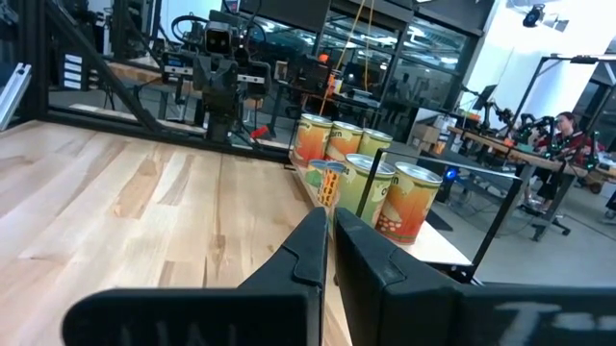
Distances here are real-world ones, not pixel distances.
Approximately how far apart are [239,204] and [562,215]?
4.447 meters

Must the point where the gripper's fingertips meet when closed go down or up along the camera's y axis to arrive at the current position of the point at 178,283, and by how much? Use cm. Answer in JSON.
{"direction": "down", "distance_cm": 8.8}

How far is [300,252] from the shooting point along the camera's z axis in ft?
0.237

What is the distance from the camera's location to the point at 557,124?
10.022 feet

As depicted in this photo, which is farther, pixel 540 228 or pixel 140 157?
pixel 540 228

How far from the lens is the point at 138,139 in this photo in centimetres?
58.0

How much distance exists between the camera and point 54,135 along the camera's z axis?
0.498 m

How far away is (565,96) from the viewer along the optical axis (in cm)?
344.2

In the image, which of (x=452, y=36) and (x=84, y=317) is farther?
(x=452, y=36)

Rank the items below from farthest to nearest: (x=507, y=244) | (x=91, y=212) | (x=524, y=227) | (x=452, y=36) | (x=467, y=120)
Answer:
(x=452, y=36) → (x=467, y=120) → (x=524, y=227) → (x=507, y=244) → (x=91, y=212)

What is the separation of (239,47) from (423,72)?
174.94 inches

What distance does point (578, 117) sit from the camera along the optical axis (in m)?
3.115

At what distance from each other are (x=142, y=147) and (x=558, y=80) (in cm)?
441.5

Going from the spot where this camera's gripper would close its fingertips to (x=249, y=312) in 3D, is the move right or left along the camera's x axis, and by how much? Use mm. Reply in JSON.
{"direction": "left", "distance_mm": 17}

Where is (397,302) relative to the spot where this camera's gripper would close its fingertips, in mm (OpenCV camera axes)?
(5, 3, -57)

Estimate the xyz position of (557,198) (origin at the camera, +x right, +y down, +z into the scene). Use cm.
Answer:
(251.0, 27.2, 308.1)

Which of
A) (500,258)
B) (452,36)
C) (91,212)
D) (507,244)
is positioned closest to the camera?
(91,212)

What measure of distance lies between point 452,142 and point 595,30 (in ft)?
6.907

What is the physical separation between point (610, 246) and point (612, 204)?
3.634 feet

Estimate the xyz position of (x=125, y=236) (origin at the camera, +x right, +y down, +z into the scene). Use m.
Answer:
(-0.193, 0.070, 0.333)

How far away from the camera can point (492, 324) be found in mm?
35

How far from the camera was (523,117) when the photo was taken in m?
3.405

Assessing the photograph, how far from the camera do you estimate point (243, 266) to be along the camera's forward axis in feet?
1.125

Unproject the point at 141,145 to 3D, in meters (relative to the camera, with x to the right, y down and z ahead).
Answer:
(-0.294, -0.046, 0.561)

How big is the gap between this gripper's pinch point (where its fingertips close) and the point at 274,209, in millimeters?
376

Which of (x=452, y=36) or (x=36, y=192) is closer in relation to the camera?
(x=36, y=192)

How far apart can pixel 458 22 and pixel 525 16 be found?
2.598 ft
